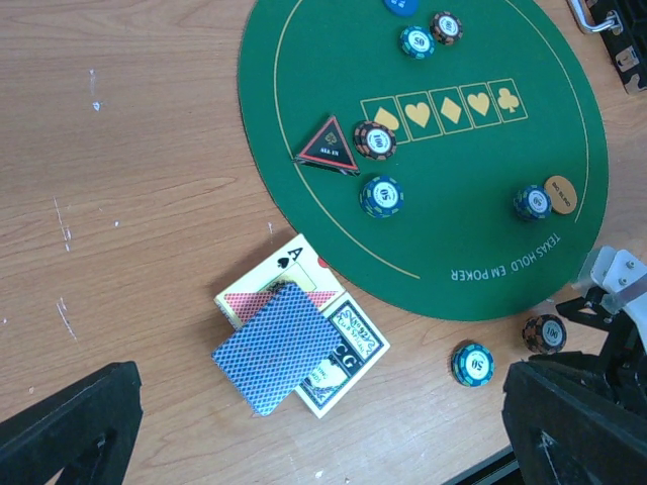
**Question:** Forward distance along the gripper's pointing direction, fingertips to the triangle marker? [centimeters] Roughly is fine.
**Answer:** 32cm.

